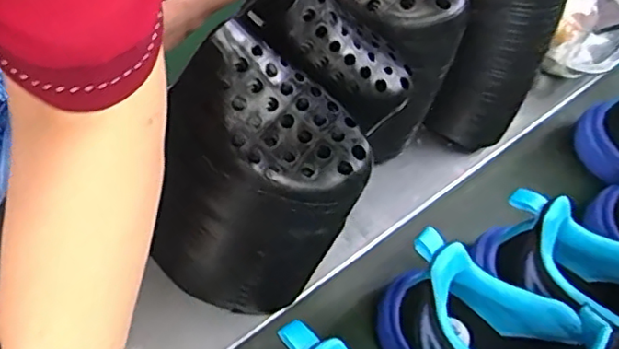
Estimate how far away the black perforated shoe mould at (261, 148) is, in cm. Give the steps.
Endpoints: (310, 80), (173, 283)
Physical size: about 16.7 cm
Size in the image = sqrt((310 - 173)^2 + (283 - 80)^2) = 245 px
Focal length: about 600 px
Distance = focal length * physical size / size in the image = 600 * 16.7 / 245 = 40.9 cm
